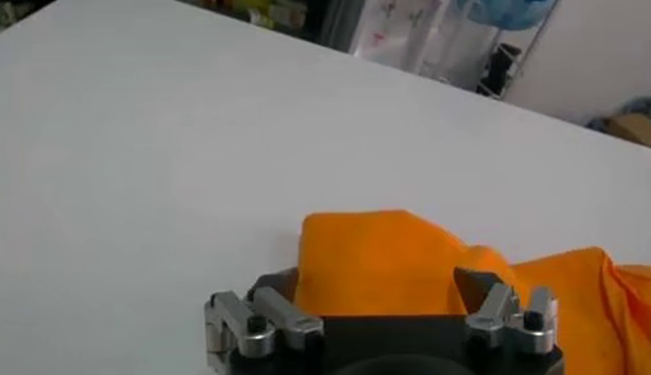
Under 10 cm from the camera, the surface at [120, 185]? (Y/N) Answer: N.
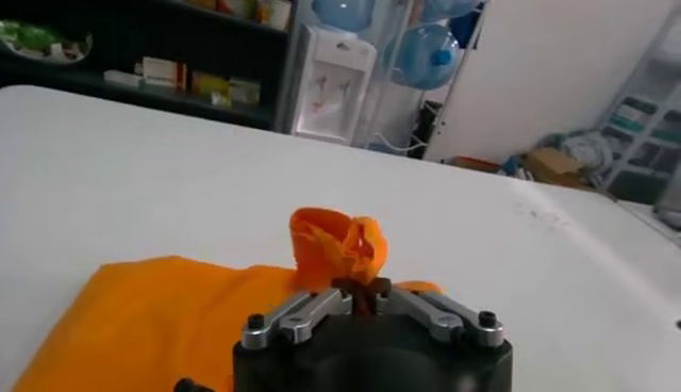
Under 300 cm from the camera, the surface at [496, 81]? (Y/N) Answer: Y.
